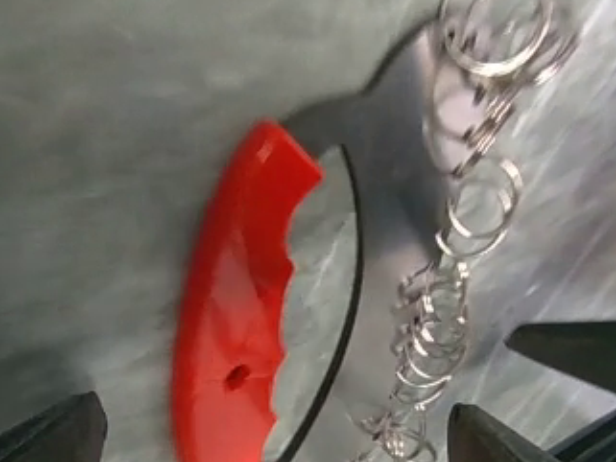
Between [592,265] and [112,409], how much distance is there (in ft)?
0.749

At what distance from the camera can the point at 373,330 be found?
0.218m

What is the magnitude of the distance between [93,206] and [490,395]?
0.231m

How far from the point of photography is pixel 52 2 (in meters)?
0.109

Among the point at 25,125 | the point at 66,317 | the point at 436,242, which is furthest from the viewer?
the point at 436,242

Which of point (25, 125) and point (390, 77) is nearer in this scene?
point (25, 125)

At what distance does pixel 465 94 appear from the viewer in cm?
19.0

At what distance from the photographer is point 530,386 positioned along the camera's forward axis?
34.6 centimetres

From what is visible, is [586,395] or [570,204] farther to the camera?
[586,395]

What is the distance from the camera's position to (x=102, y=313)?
14.3cm

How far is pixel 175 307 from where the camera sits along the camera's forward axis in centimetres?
15.6

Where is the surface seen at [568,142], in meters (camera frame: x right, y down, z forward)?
(0.082, -0.027, 0.242)

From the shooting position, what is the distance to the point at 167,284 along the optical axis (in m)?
0.151

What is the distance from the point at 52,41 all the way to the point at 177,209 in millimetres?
42

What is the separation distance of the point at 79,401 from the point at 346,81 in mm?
83

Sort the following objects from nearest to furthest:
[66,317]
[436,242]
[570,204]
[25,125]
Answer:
[25,125] → [66,317] → [436,242] → [570,204]

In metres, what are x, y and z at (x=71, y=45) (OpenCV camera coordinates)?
(-0.035, -0.027, 0.114)

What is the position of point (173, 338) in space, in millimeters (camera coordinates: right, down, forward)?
(-29, 23, 161)

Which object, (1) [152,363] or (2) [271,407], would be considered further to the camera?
(2) [271,407]

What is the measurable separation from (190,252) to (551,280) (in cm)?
18.6

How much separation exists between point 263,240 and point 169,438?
5.7 centimetres

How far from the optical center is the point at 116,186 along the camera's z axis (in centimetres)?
13.2

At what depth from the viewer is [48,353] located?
139 millimetres
